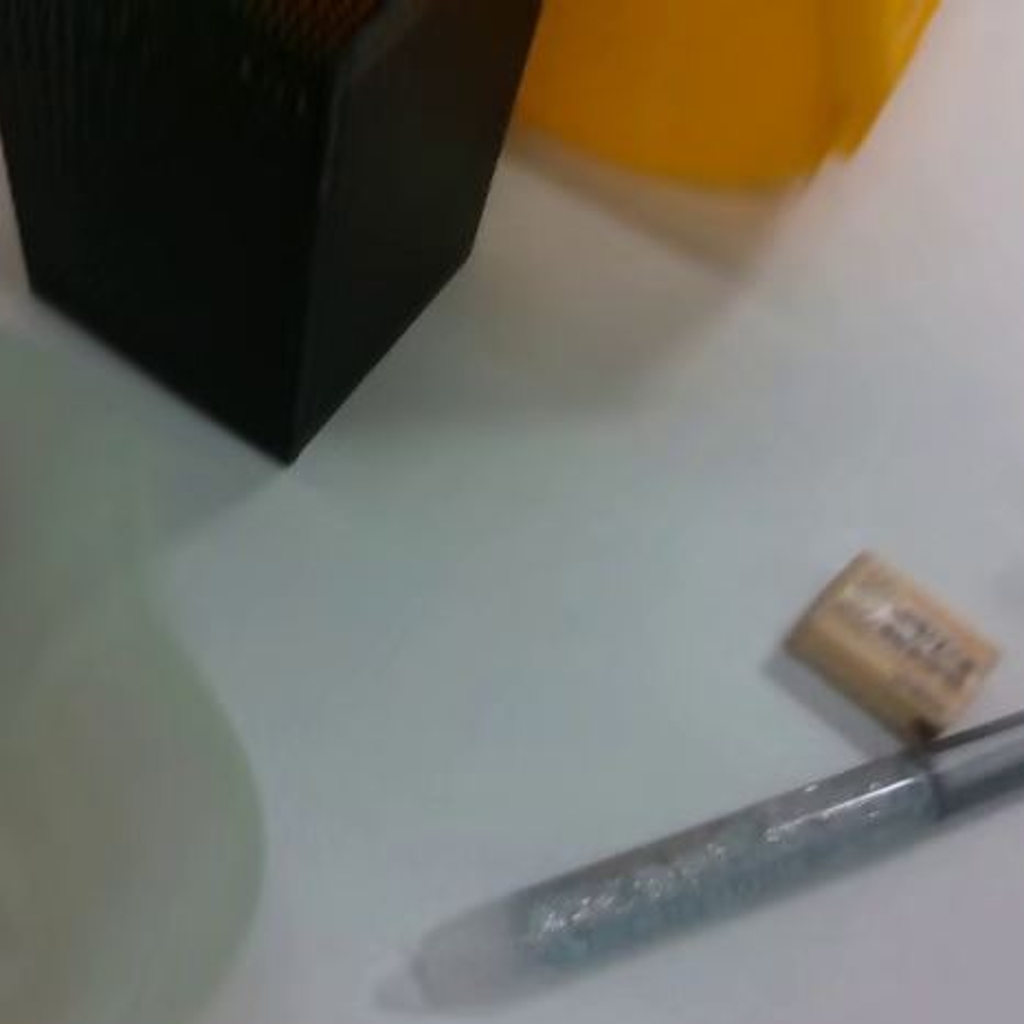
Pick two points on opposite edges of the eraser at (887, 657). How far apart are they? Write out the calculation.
Physical size: about 2.6 cm
Edges: (852, 704), (932, 599)
Size in pixels = sqrt((932 - 852)^2 + (704 - 599)^2) = 132 px
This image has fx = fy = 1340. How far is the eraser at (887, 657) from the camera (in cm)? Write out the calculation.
Depth = focal length * physical size / size in pixels = 1340 * 2.6 / 132 = 26.4 cm
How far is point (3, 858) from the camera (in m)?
0.24
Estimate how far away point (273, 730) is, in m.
0.26
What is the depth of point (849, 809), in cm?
24.3
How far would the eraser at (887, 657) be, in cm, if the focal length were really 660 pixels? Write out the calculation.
Depth = focal length * physical size / size in pixels = 660 * 2.6 / 132 = 13.0 cm
